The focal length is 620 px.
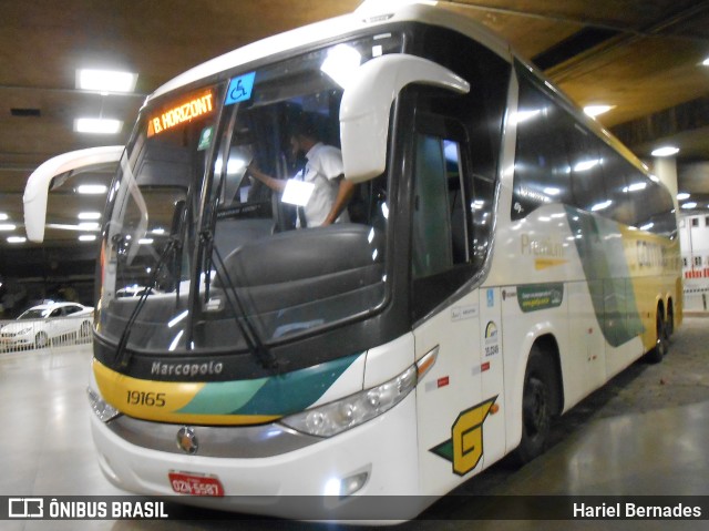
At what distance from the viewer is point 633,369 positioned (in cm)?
1023

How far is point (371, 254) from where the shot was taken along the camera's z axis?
11.5 ft

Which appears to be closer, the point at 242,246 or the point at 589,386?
the point at 242,246

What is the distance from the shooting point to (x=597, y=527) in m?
4.20

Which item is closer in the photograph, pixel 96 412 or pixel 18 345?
pixel 96 412

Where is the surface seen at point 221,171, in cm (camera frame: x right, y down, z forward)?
(-86, -60, 399)

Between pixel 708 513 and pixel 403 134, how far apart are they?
3385 mm

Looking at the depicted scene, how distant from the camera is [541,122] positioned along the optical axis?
18.8 ft

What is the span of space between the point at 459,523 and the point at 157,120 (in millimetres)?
3674

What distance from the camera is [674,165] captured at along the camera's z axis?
766 inches

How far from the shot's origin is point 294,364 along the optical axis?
3369 millimetres

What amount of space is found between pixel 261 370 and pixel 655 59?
10.5 m

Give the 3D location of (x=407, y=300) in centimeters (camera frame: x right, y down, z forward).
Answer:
(29, 20, 345)

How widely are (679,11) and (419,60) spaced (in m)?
7.52

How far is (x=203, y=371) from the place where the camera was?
3.55m

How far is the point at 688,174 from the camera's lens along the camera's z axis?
70.1 feet

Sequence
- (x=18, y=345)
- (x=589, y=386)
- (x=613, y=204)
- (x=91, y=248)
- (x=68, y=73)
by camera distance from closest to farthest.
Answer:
1. (x=589, y=386)
2. (x=613, y=204)
3. (x=68, y=73)
4. (x=18, y=345)
5. (x=91, y=248)

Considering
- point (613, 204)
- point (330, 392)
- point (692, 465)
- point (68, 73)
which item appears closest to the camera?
point (330, 392)

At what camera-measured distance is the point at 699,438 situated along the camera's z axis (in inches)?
241

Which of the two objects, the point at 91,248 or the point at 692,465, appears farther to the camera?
the point at 91,248

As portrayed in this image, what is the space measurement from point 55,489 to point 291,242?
11.4 ft

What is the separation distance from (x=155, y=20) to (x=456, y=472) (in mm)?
7107

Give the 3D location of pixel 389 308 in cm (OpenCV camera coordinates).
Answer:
(19, 24, 338)
